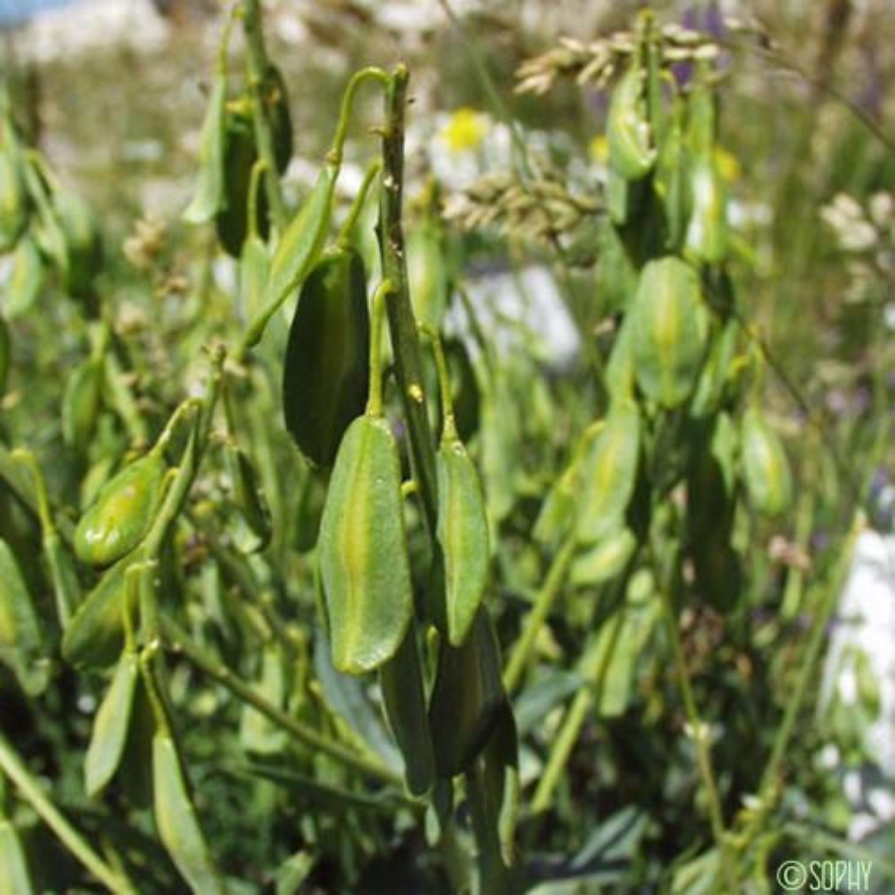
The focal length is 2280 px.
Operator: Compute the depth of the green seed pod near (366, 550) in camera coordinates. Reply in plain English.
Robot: The depth is 19.4cm.
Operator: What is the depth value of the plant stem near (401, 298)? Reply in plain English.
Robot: About 19.9cm from the camera.
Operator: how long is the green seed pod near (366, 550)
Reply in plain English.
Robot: close to 2.2cm
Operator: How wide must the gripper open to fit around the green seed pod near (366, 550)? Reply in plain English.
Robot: About 0.8cm across.
